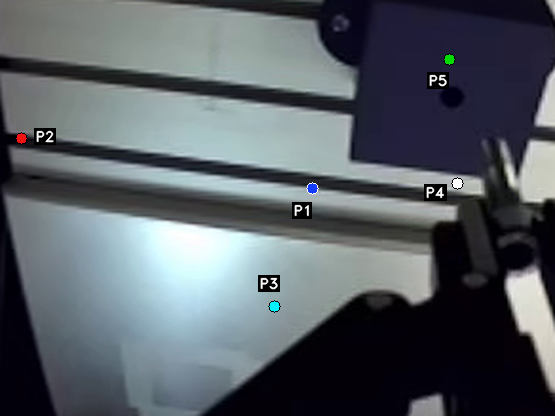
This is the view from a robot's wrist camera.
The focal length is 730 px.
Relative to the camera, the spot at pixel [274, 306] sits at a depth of 0.452 m.
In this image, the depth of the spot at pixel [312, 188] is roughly 0.409 m.
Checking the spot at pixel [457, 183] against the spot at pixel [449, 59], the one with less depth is the spot at pixel [449, 59].
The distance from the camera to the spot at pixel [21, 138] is 0.419 m.
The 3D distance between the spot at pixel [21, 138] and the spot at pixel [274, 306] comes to 0.186 m.
